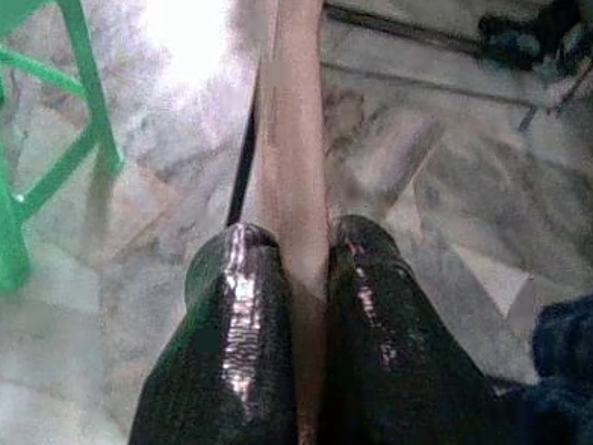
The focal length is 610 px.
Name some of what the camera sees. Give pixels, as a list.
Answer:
- pale pink hanger [292,70]

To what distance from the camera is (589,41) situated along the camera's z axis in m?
1.255

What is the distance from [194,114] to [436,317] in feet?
3.626

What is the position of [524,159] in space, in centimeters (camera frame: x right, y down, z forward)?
(44.1, -12.3, 122.5)

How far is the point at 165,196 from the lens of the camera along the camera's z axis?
1.012 meters

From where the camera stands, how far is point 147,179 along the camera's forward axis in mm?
1026

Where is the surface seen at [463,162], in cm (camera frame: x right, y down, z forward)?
(31.6, -11.5, 118.9)

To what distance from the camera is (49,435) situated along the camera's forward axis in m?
0.765

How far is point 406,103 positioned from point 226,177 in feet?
1.408

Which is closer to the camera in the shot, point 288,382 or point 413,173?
point 288,382

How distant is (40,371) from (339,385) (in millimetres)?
838

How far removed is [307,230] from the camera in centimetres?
7.9

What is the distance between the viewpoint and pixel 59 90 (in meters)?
1.090

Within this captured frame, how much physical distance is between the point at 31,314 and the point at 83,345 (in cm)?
9.2

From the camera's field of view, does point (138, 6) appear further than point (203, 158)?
Yes

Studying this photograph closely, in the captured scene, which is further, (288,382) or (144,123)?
(144,123)

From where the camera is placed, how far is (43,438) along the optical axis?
0.762m

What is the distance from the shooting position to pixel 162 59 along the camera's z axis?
1209 mm
